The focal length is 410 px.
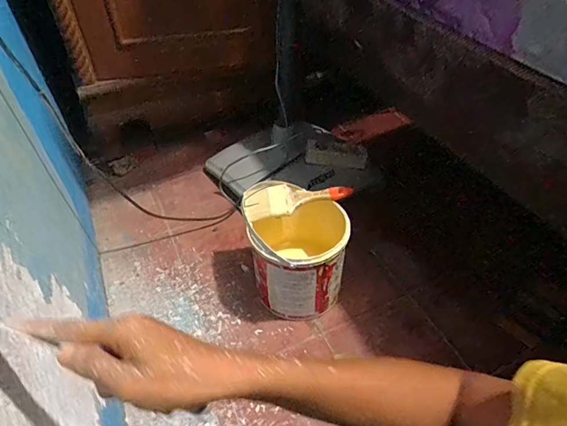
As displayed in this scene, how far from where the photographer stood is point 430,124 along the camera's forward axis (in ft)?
2.544

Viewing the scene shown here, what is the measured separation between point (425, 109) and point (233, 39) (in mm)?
551

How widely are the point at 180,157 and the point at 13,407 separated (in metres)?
0.916

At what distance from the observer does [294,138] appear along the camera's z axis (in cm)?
103.8

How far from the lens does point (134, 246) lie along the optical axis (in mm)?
932

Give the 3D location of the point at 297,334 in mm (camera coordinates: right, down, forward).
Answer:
(27, 230, 774)

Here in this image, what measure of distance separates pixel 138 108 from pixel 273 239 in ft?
1.854

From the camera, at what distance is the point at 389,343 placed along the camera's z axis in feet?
2.766

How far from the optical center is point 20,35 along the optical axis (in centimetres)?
94.5

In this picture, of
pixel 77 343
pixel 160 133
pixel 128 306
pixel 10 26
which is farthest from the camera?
pixel 160 133

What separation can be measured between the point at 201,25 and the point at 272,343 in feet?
2.653

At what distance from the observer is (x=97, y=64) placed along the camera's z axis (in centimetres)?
100.2

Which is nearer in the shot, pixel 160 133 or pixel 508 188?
pixel 508 188

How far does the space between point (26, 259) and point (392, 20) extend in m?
0.669

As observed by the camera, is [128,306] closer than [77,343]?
No

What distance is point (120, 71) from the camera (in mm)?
1050

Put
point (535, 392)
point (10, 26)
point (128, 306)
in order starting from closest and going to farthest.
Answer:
point (535, 392) < point (128, 306) < point (10, 26)

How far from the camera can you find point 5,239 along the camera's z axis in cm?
43.2

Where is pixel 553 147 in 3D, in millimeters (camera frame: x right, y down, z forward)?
(361, -87, 545)

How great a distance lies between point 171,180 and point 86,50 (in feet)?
1.224

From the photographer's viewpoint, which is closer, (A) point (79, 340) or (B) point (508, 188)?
(A) point (79, 340)

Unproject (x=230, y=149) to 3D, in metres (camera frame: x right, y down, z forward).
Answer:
(-0.144, -0.172, 1.104)

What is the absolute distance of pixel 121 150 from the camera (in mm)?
1125
